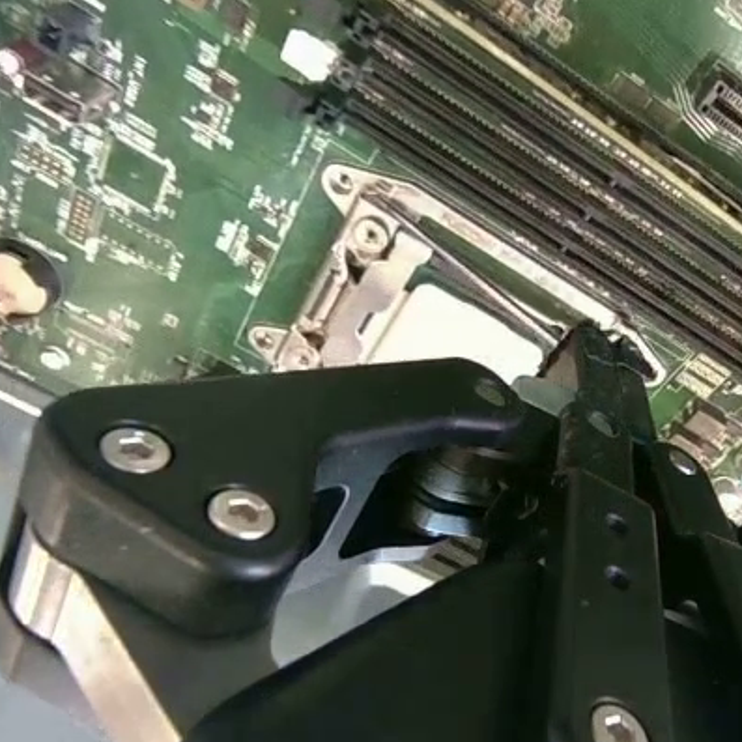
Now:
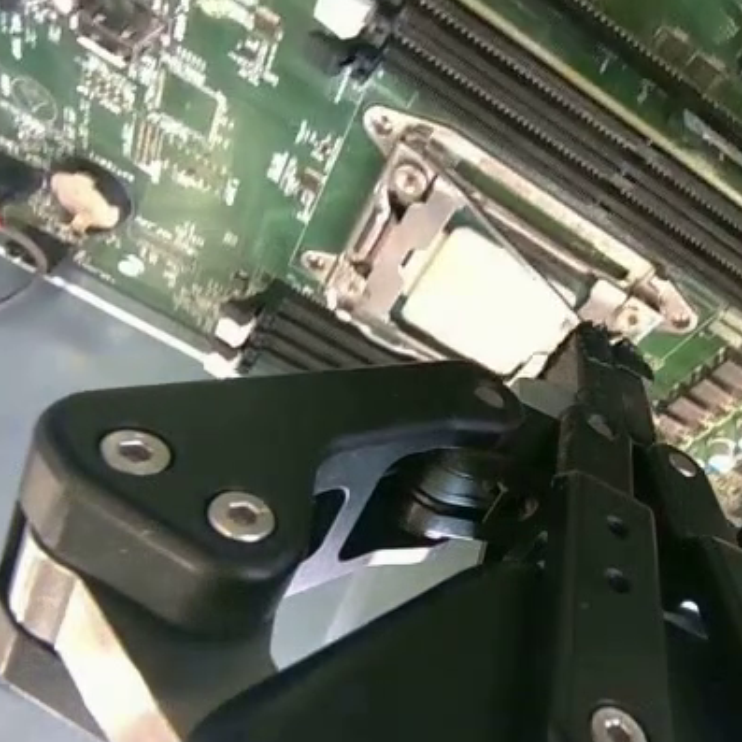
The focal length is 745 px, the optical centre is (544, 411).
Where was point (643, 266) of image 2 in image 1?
[609, 316]
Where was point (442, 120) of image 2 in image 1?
[402, 176]
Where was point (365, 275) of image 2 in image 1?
[318, 346]
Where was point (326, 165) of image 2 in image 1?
[279, 231]
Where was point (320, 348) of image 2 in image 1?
hidden
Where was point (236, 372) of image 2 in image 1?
hidden
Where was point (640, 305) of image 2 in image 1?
hidden
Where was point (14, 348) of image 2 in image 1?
out of view
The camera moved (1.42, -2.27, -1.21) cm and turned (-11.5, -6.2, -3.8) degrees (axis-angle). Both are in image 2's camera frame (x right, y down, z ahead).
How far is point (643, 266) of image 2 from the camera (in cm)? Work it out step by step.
Match in image 1: (609, 316)
Lens distortion: small
Without the rotation = (609, 316) rotated by (11.5, 6.2, 3.8) degrees = (708, 163)
Disparity in y = 163 - 266 = -103 px
Pixels from centre = 163 - 411 = -248 px
Depth = (focal length * move down - pixels from centre * move ahead) / disparity = (745 * (-2.27) - (-248) * (-1.21)) / (-103) = (-1691.15 - 300.08) / (-103) = -1991.23 / (-103) = 19.3 cm
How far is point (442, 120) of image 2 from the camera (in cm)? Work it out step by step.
Match in image 1: (402, 176)
Lens distortion: small
Without the rotation = (402, 176) rotated by (11.5, 6.2, 3.8) degrees = (498, -4)
Disparity in y = -4 - 120 = -124 px
Pixels from centre = -4 - 411 = -415 px
Depth = (focal length * move down - pixels from centre * move ahead) / disparity = (745 * (-2.27) - (-415) * (-1.21)) / (-124) = (-1691.15 - 502.15) / (-124) = -2193.3 / (-124) = 17.7 cm
